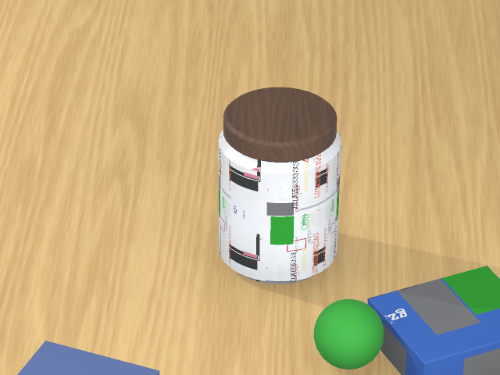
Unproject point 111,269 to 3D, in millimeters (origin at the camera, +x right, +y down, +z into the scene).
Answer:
(-91, 54, 1301)

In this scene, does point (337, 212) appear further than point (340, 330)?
Yes

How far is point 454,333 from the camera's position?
1.197m

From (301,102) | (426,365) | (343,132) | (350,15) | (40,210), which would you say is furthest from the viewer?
(350,15)

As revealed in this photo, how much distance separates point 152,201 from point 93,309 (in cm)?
12.9

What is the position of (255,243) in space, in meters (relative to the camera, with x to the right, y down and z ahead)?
(0.003, 0.036, 1.267)

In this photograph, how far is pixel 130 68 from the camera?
1.525 meters

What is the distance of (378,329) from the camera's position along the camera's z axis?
119.6 cm

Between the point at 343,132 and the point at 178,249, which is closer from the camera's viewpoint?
the point at 178,249

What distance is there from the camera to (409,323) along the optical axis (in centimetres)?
120.6

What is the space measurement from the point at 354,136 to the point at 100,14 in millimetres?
271

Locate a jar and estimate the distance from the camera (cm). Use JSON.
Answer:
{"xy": [279, 185], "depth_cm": 123.9}

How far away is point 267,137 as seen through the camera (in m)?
1.233

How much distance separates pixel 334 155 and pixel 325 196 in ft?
0.090

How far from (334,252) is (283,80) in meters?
0.248

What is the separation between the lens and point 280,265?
1.272m

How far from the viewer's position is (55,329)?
124.6 cm

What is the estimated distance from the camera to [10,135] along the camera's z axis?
1441 mm
